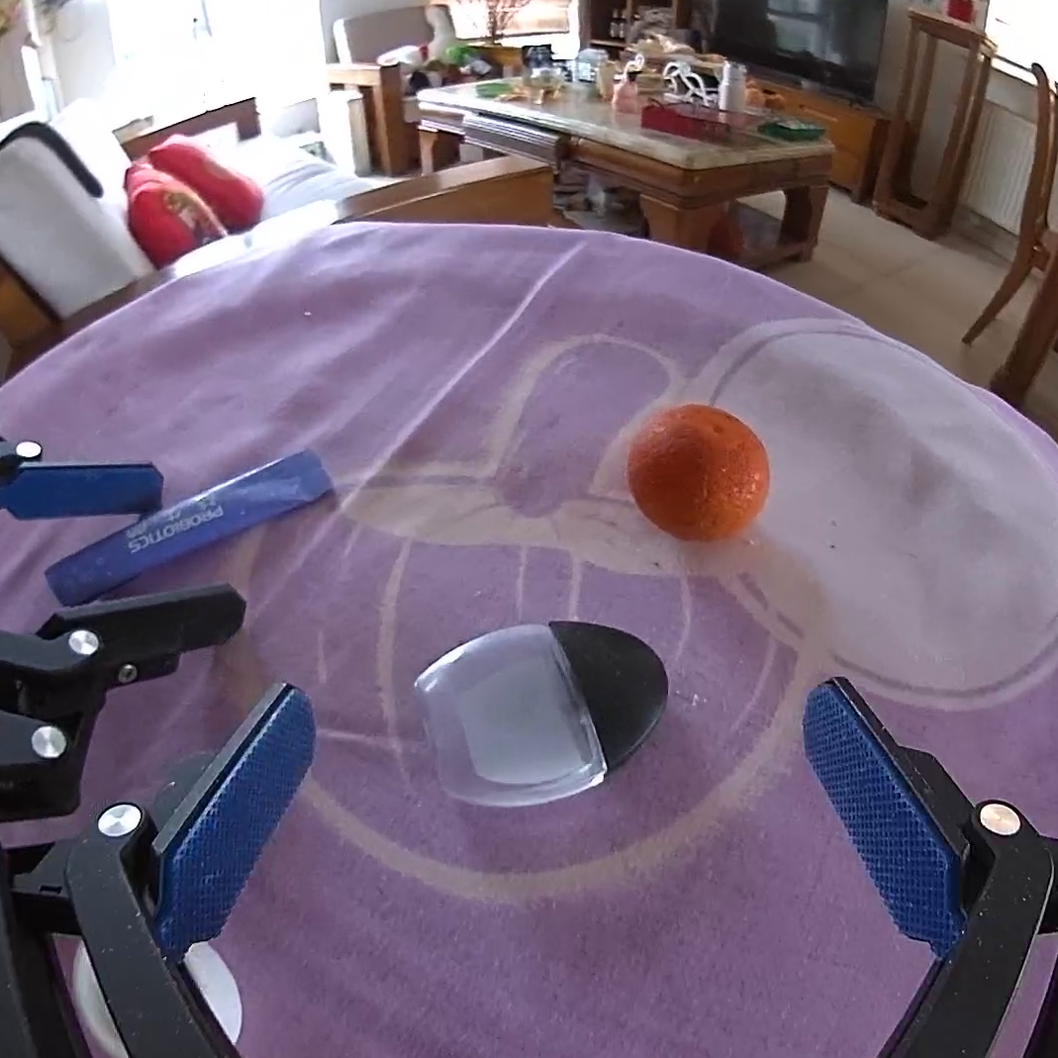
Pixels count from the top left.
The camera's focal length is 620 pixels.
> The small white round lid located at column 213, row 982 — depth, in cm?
8.6
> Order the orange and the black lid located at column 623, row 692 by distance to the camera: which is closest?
black lid
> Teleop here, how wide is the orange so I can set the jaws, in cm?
3.8
